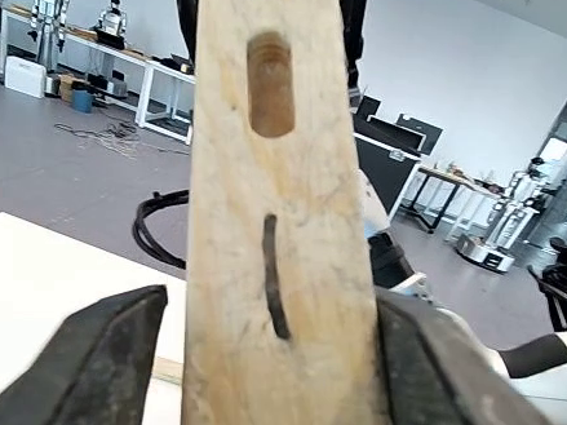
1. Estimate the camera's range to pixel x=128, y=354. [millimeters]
About 71 mm
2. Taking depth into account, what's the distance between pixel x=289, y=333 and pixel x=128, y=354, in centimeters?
About 3.2 cm
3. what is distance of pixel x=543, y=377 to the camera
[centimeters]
About 27.9 cm
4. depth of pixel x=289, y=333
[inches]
About 3.0 in
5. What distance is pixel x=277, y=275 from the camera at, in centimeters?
About 8.1 cm
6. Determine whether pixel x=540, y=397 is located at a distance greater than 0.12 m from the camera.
Yes
